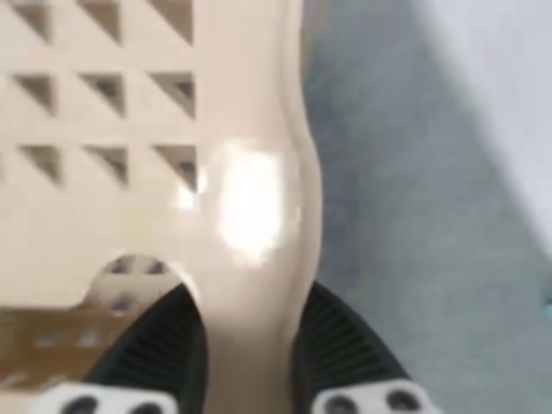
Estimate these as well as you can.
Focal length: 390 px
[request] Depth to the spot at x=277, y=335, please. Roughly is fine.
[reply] Somewhere near 10 centimeters.
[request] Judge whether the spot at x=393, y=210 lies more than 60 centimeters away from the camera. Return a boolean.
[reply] False
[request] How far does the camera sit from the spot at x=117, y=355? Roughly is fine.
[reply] The camera is 8 centimeters from the spot at x=117, y=355.
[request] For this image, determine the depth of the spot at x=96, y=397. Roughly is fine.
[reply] It's roughly 7 centimeters from the lens.
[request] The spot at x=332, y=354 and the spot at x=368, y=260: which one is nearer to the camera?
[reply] The spot at x=332, y=354 is the nearer one.
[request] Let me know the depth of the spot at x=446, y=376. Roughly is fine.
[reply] 28 centimeters or so.
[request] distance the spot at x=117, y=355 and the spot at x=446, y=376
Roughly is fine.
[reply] Around 27 centimeters, point to point.
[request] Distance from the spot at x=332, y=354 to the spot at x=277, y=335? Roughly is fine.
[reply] roughly 2 centimeters
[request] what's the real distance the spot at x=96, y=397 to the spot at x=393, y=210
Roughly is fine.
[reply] Approximately 23 centimeters.
